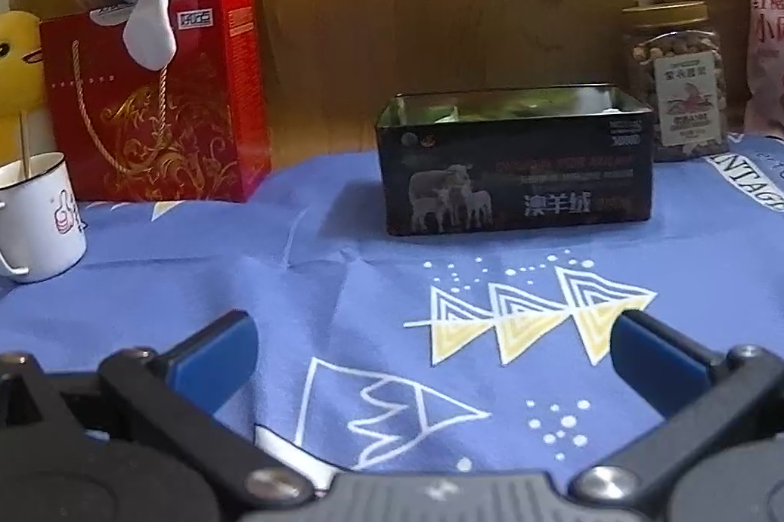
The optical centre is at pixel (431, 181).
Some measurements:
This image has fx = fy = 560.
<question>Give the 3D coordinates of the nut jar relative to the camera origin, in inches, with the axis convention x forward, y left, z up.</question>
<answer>(19.6, -8.7, 5.1)</answer>
